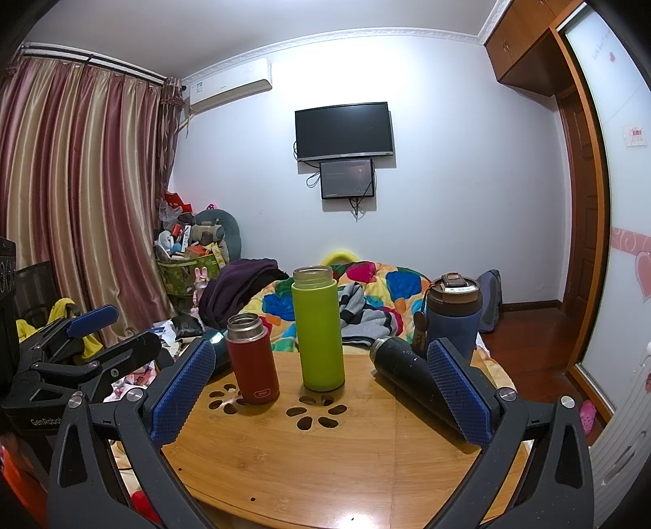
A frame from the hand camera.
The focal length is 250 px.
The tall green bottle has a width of 2 inches.
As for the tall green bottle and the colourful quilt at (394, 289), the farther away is the colourful quilt.
